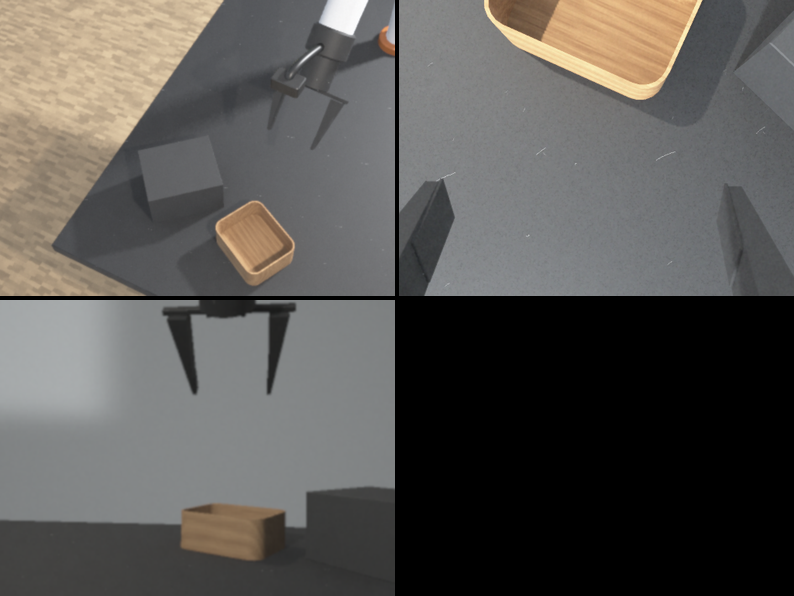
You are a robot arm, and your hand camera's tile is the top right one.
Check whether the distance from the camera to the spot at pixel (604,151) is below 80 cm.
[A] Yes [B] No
A
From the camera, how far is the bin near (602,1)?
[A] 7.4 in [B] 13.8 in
B
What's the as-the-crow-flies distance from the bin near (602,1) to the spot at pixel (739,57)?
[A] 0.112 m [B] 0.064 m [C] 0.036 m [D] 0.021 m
A
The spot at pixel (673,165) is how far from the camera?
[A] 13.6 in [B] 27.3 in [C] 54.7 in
A
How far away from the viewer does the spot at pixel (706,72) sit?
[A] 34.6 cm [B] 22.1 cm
A
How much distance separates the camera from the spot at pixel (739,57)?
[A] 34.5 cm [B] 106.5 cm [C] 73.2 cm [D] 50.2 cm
A
